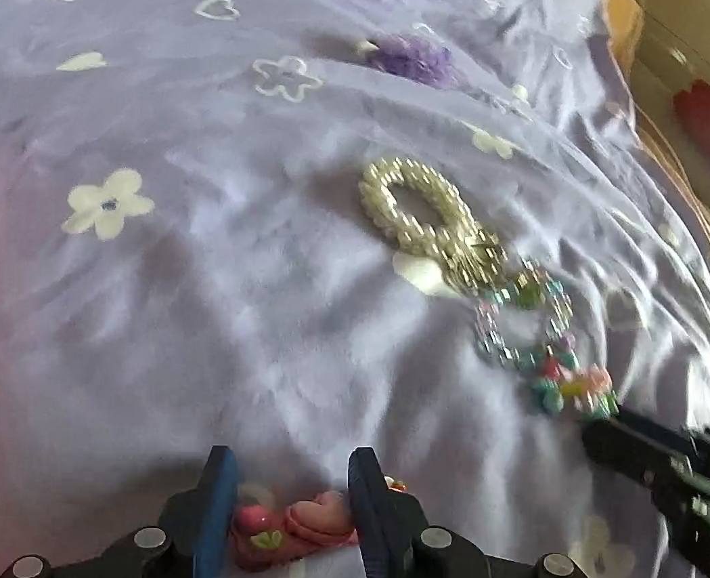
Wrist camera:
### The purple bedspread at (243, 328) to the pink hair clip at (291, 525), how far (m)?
roughly 0.071 metres

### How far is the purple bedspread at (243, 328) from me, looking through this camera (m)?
roughly 0.144 metres

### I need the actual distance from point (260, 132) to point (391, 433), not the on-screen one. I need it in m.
roughly 0.165 metres

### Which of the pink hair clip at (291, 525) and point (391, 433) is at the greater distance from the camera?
point (391, 433)

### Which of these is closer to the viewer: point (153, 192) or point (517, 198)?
point (153, 192)

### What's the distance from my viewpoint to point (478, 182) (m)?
roughly 0.238 metres

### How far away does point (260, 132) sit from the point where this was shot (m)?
roughly 0.211 metres

